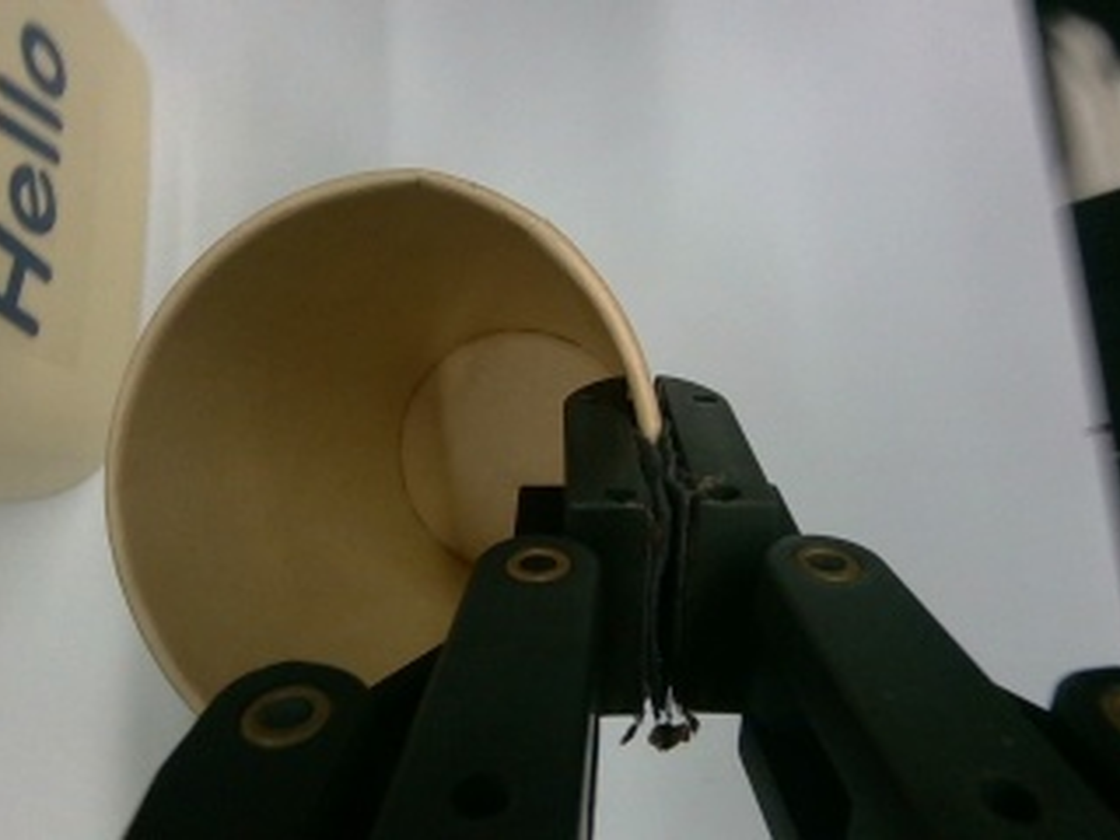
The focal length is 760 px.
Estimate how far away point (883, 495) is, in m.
0.198
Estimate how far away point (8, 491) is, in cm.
18.4
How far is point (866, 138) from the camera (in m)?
0.214
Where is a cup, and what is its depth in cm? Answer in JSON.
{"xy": [351, 435], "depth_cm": 17.6}
